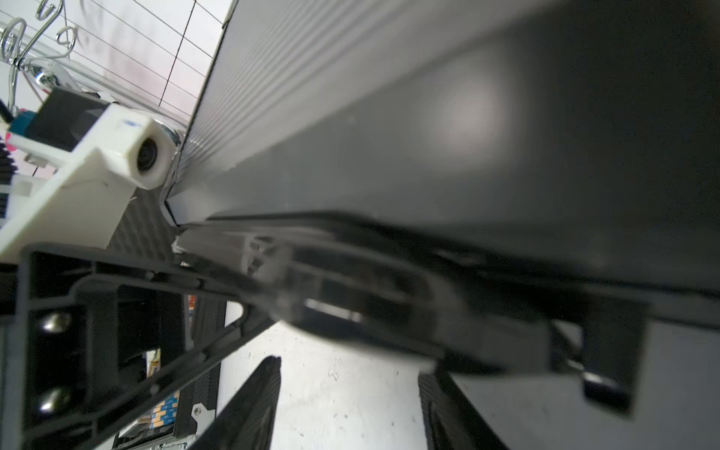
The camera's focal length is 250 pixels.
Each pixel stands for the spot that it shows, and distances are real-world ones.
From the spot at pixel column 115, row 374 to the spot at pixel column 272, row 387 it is 2.5 in.
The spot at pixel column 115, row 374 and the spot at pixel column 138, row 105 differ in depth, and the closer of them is the spot at pixel column 115, row 374.
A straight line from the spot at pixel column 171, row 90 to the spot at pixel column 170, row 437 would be 26.4 in long.
